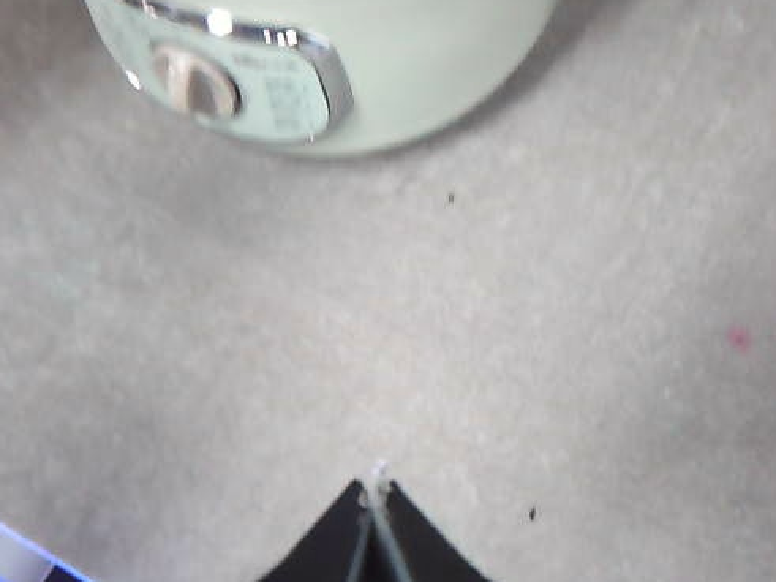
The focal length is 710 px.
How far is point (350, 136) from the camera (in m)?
0.34
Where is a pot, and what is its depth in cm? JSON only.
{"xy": [414, 60], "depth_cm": 30.3}
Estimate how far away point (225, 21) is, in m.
0.27
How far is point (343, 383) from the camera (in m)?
0.36
